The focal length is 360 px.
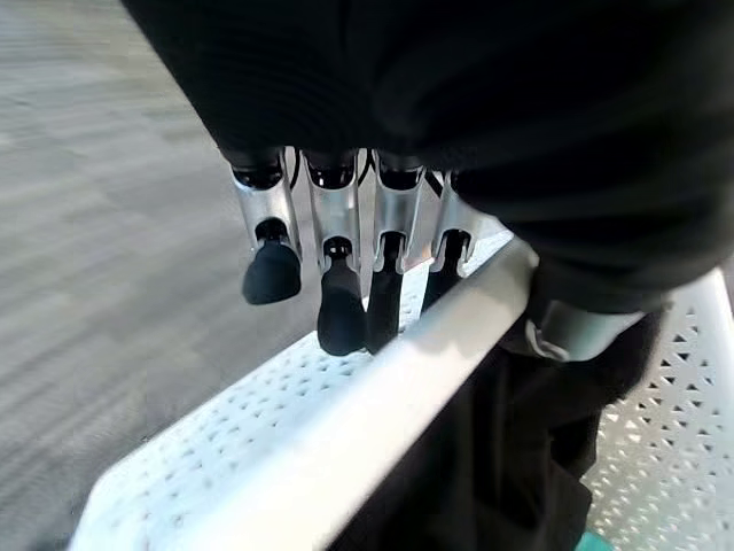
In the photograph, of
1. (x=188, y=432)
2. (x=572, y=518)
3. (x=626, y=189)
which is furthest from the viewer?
(x=572, y=518)

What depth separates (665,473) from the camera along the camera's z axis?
0.720ft

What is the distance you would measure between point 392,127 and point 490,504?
4.82 inches

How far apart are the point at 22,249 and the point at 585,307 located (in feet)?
2.72

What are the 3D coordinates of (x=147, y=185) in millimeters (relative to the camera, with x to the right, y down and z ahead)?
(-493, -239, 790)

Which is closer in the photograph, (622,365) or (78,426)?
(622,365)

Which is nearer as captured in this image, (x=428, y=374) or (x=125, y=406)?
(x=428, y=374)

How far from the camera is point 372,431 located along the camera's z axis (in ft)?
0.25

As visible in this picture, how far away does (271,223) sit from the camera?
0.416ft

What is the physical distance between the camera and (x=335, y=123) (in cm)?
7.1

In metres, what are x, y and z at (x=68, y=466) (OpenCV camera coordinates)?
(-0.461, 0.262, 0.543)

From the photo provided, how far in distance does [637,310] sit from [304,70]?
8.2 cm

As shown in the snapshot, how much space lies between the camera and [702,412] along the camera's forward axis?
0.19 metres

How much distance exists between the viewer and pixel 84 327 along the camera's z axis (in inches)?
24.37

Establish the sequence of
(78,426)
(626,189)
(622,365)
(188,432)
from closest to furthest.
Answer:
(626,189)
(188,432)
(622,365)
(78,426)

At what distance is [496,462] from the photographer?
0.13 metres

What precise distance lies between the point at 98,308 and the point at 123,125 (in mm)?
442

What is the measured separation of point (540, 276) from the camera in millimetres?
88

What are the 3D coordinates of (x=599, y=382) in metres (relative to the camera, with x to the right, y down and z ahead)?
(0.097, 0.038, 0.154)

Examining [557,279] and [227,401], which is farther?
[227,401]

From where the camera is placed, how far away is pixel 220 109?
0.237 ft

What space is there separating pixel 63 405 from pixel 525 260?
0.73 m

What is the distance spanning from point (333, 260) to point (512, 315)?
0.236 feet
